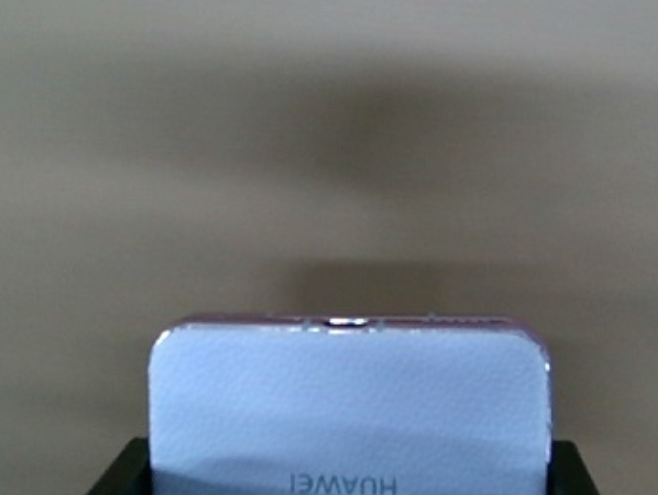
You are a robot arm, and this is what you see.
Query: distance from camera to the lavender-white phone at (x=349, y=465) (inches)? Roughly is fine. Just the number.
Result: 5
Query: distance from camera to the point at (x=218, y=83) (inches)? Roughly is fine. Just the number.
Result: 8
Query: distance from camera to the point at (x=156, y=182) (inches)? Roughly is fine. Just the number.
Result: 8
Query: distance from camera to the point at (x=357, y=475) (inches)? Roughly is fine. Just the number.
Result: 5
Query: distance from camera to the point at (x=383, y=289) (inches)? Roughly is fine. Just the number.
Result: 8
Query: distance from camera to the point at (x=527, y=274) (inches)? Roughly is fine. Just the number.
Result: 8
